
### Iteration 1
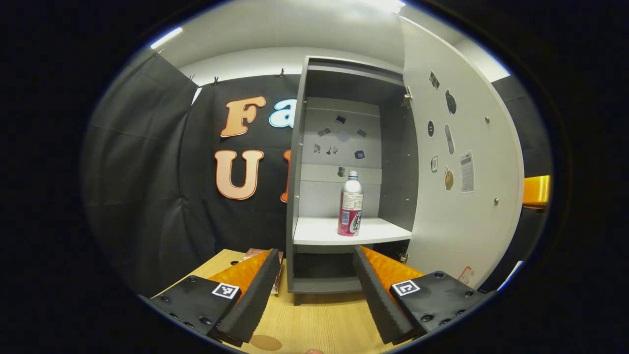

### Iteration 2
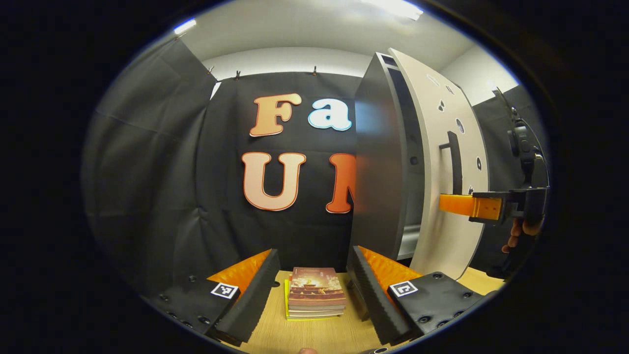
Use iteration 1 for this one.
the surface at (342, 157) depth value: 26.8 inches
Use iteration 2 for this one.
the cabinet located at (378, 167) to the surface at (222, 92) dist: 41.0 inches
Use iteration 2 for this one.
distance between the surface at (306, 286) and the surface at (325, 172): 21.8 inches
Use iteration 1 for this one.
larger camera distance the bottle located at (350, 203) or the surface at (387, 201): the surface at (387, 201)
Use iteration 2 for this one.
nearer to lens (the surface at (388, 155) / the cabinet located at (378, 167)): the surface at (388, 155)
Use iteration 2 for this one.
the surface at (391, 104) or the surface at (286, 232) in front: the surface at (391, 104)
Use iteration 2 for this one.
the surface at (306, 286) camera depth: 16.2 inches
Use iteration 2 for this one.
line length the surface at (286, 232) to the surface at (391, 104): 28.4 inches
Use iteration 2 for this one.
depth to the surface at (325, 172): 29.0 inches
